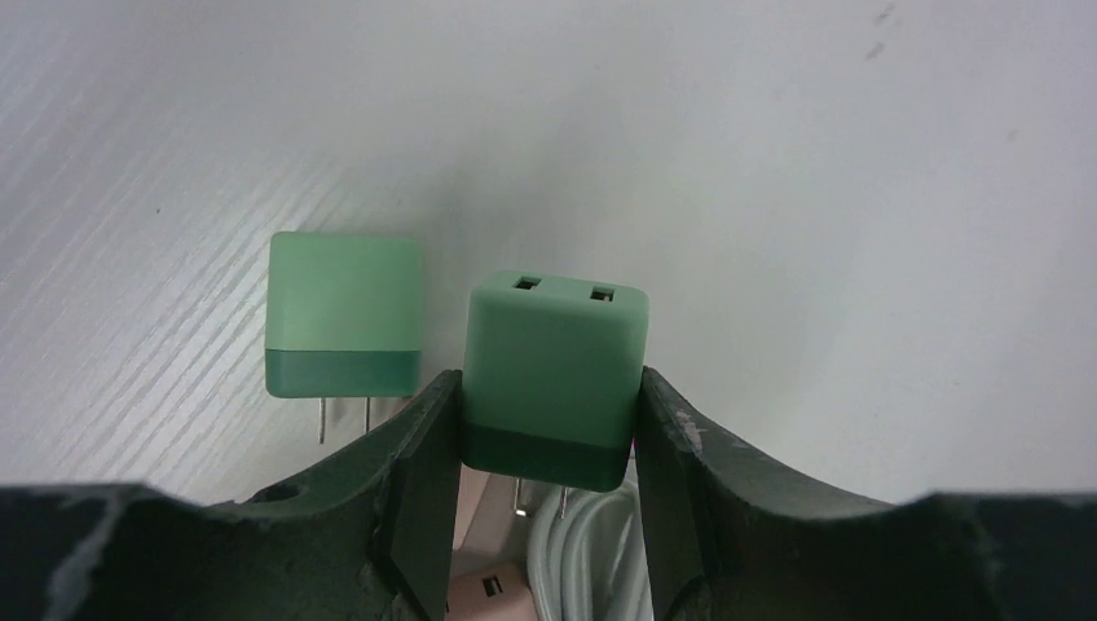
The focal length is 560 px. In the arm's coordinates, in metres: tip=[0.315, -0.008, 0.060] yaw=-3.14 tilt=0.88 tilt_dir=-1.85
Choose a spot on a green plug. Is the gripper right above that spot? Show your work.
Green plug: pixel (558, 329)
Going straight down, the gripper lands at: (550, 382)
Offset right in the image ≈ -0.008 m
Offset up in the image ≈ 0.016 m
Image right, in the arm's axes = (cos(yaw), sin(yaw)) = (cos(-3.14), sin(-3.14)) = (-1.000, -0.002)
Image up, in the arm's axes = (-sin(yaw), cos(yaw)) = (0.002, -1.000)
Move = offset right × image right + offset up × image up = -0.008 × (-1.000, -0.002) + 0.016 × (0.002, -1.000) = (0.008, -0.016) m
New position = tip + move = (0.315, -0.008) + (0.008, -0.016) = (0.323, -0.024) m
Length of the move = √(0.008² + (-0.016)²) = 0.018 m
Lined up (within 0.02 m)? 0.018 < 0.02, so yes
